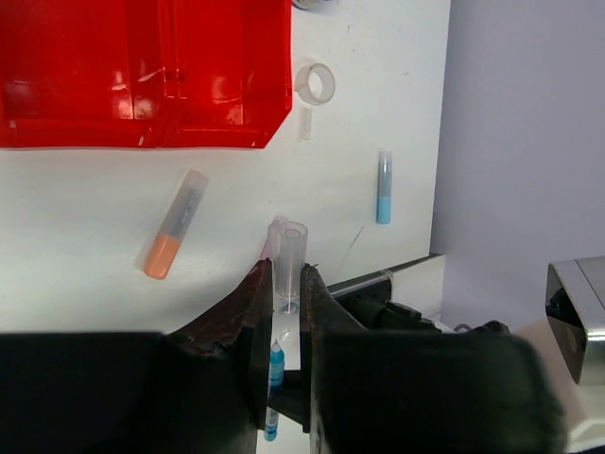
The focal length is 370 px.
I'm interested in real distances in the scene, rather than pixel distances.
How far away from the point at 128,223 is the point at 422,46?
552 mm

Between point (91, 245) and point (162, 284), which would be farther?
point (162, 284)

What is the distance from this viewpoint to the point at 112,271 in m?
0.360

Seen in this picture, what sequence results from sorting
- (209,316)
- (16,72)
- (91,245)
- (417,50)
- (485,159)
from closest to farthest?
(209,316) < (16,72) < (91,245) < (417,50) < (485,159)

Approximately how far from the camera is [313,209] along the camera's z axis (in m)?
0.521

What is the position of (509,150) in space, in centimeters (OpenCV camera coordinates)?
(37.1, -14.3, 66.2)

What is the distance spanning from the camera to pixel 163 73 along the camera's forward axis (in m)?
0.289

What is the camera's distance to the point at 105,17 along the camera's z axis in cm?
31.8

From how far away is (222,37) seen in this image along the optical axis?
392mm

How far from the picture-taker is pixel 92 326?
355 mm

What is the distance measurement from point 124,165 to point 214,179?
0.095m

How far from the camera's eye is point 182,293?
412 millimetres

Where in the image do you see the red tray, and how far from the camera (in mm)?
(142,132), 315 mm

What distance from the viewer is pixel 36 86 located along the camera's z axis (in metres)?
0.294

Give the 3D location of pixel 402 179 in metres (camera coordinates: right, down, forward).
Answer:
(0.175, -0.090, 0.652)

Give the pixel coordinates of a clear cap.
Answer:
[288, 248]

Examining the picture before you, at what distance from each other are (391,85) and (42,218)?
509mm

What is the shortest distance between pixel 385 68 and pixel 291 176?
24.7 centimetres

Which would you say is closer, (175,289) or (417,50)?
(175,289)
